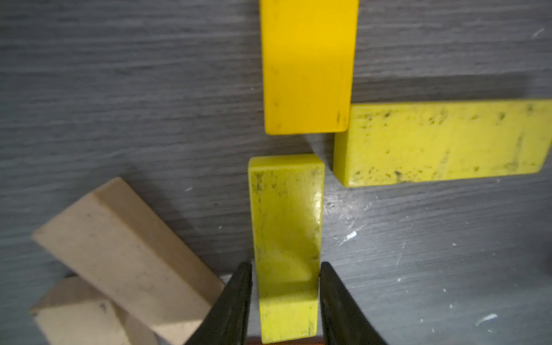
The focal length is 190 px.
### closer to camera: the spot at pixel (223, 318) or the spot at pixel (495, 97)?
The spot at pixel (223, 318)

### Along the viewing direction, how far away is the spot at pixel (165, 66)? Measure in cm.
6.7 centimeters

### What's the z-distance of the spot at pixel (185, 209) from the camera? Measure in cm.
8.5 centimeters

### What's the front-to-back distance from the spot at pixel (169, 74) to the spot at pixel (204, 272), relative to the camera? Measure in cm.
2.2 centimeters

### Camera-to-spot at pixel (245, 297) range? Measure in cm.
8.3 centimeters

